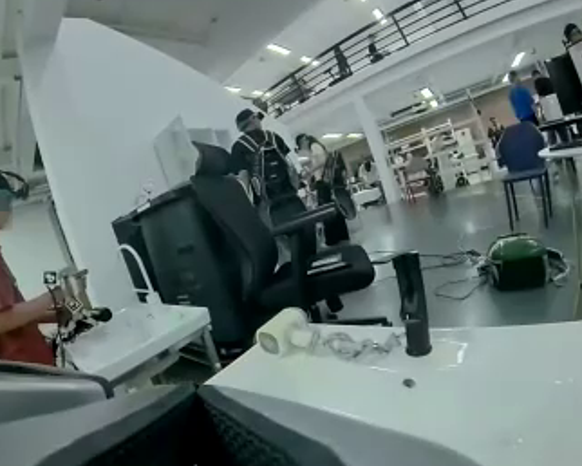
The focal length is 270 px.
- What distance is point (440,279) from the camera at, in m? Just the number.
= 1.846
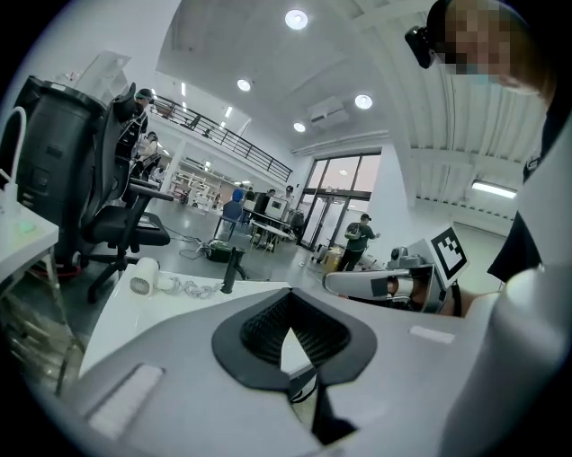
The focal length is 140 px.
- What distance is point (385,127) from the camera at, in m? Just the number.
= 3.242
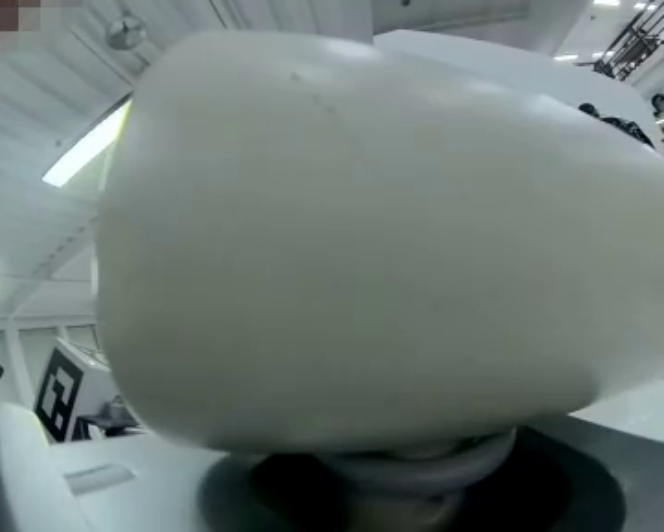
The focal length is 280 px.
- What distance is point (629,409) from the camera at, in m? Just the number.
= 0.240
